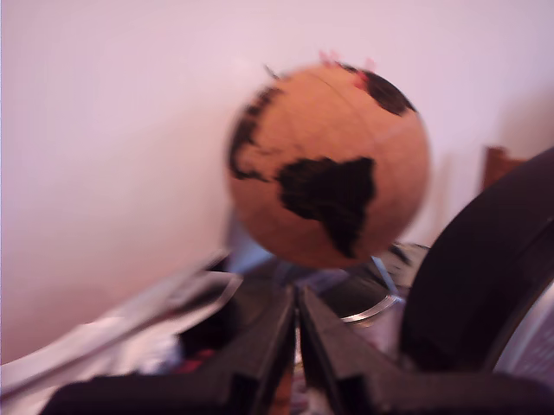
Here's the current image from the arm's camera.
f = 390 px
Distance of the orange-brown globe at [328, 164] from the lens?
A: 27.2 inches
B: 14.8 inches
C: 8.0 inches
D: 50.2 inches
B
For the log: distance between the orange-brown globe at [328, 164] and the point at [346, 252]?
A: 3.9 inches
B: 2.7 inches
A
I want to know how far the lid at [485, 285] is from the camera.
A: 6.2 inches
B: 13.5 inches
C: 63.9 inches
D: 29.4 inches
A
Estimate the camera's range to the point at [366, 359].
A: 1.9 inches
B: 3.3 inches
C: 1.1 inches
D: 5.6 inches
B
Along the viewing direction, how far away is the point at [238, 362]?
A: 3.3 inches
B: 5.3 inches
A
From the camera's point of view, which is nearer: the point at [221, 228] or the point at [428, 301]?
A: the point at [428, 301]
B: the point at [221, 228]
A
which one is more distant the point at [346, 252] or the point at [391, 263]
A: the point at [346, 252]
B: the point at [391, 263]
B
